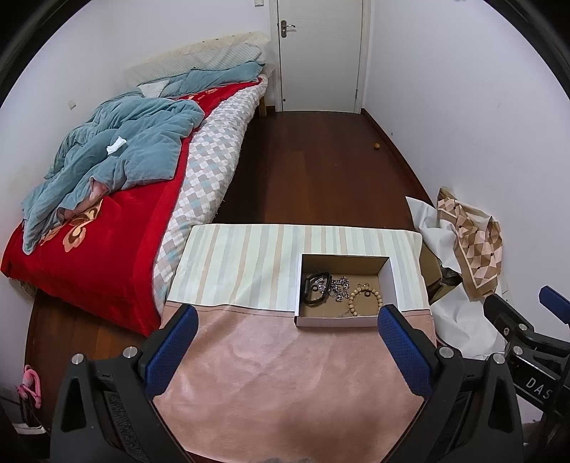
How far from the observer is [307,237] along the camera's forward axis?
0.514 m

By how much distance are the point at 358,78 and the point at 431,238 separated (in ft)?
6.348

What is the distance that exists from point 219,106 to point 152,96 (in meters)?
1.099

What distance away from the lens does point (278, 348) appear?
14.52 inches

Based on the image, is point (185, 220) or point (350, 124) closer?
point (185, 220)

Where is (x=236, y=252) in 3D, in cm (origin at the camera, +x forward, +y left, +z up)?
(49.6, 11.5, -2.5)

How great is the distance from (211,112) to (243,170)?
0.504 meters

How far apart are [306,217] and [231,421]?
1002mm

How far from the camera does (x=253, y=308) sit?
414 mm

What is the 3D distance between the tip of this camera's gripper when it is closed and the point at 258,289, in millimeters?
315

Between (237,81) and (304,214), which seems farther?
(237,81)

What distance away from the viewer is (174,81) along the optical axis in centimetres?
146.1

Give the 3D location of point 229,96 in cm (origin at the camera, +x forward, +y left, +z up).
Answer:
(114.6, 37.0, 93.8)

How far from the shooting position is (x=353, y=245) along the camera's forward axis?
497 mm

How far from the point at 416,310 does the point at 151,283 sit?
582 mm

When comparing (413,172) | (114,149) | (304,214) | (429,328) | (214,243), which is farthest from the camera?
(413,172)

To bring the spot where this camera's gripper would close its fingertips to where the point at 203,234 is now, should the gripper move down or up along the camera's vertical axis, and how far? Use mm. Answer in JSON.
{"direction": "up", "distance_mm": 54}

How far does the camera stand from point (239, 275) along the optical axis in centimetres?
45.9

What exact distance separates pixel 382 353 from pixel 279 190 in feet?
3.593

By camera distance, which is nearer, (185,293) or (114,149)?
(185,293)

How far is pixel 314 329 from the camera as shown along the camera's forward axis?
0.388m

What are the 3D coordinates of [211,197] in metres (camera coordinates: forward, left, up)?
(0.621, 0.225, 0.134)

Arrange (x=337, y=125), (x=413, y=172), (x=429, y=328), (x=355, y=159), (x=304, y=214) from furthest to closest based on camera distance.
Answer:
(x=337, y=125)
(x=355, y=159)
(x=413, y=172)
(x=304, y=214)
(x=429, y=328)

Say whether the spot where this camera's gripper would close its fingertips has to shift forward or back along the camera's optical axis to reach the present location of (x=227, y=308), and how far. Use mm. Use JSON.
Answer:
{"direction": "forward", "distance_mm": 271}

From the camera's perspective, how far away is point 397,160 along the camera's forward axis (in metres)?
1.473

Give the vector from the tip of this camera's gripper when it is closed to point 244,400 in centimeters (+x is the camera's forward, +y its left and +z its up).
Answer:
(17.7, 7.5, -24.7)

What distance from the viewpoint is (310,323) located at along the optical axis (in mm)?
358
